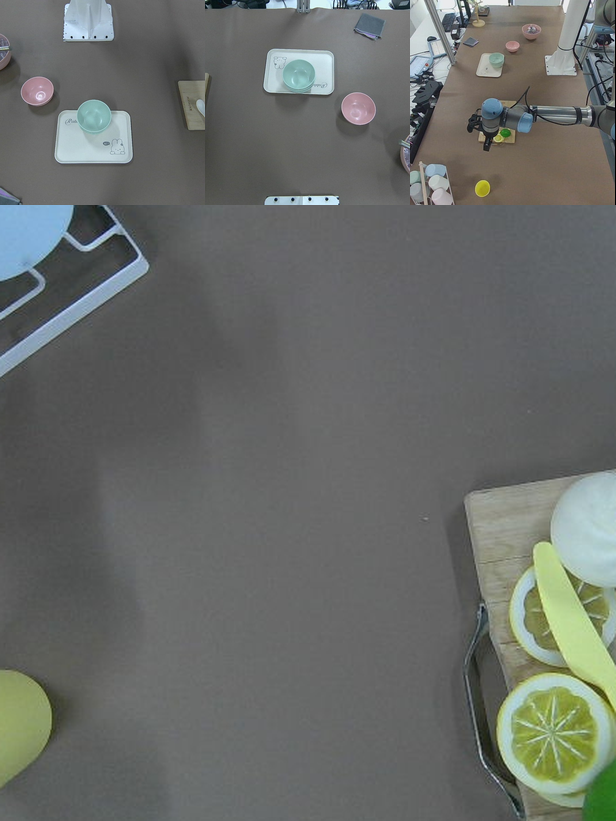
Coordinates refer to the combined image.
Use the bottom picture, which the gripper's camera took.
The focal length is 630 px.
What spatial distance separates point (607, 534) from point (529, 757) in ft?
0.385

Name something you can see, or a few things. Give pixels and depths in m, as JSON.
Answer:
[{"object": "bun", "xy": [610, 527], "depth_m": 0.298}]

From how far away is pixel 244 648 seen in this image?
0.363 metres

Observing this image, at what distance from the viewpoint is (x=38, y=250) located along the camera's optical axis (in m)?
0.310

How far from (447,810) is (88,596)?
0.235 meters

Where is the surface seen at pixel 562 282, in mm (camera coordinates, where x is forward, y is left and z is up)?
(373, -154, 140)

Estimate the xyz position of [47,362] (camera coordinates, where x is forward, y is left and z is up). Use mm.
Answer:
(399, 158, 92)

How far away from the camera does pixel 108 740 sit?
36.4 centimetres

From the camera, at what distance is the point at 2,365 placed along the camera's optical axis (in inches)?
15.50

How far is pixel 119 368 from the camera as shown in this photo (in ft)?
1.292

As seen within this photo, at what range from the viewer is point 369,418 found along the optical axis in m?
0.374

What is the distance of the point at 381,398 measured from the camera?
375 mm

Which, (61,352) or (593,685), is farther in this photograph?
(61,352)

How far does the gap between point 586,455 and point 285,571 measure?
0.616ft

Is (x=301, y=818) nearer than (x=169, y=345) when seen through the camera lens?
Yes

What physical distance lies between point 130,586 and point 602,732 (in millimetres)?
268

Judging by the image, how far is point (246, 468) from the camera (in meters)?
0.377

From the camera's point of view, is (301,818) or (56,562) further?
(56,562)
